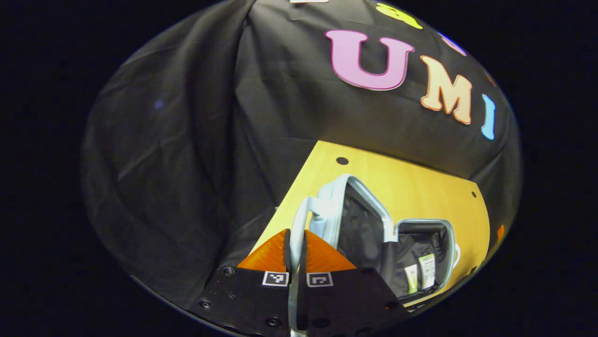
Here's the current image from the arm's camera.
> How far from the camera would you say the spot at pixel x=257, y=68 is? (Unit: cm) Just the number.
49.0
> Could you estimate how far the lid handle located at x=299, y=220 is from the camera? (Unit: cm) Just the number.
13.8
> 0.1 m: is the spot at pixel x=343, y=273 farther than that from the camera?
no
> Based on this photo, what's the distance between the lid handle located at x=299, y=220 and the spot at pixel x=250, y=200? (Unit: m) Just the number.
0.811
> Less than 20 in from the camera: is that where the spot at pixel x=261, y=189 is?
no
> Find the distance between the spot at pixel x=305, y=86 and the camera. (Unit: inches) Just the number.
20.6
